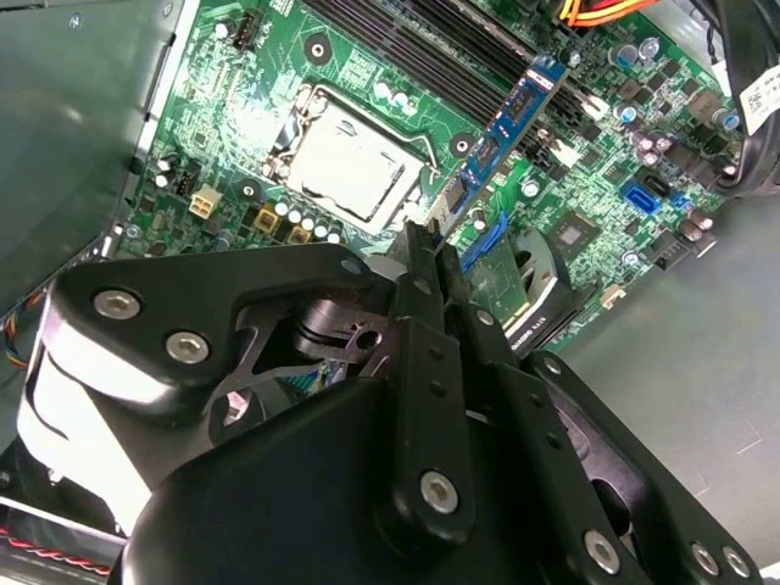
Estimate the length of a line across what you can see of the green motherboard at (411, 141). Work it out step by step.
Real size ≈ 25.9 cm
Opposite edges: (172, 91), (717, 207)
Size in pixels = √((717 - 172)² + (207 - 91)²) = 557 px
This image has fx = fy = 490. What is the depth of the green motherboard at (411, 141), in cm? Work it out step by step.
Depth = focal length × real size / size in pixels = 490 × 25.9 / 557 = 22.8 cm
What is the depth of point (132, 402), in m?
0.070
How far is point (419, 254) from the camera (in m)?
0.147
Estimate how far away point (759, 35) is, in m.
0.130
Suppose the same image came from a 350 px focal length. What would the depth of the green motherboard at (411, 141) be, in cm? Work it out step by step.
Depth = focal length × real size / size in pixels = 350 × 25.9 / 557 = 16.3 cm
